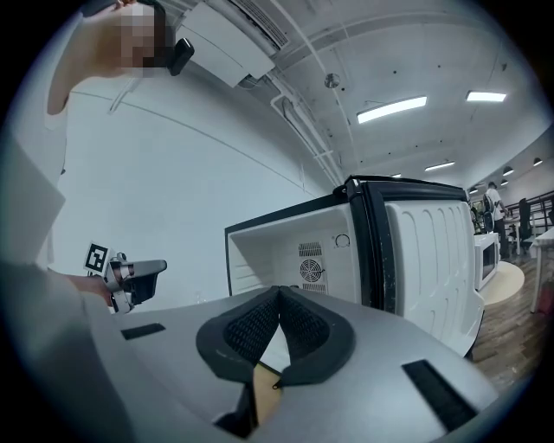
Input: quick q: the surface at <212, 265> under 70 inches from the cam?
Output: yes
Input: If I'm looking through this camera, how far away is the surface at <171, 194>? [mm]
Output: 711 millimeters
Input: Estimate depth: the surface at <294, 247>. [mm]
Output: 498 millimeters
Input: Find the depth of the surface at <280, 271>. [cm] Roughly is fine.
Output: 52 centimeters
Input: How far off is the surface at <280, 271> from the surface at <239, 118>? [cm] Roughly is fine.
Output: 173 centimeters
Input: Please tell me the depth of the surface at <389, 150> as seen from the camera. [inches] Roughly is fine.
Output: 121 inches
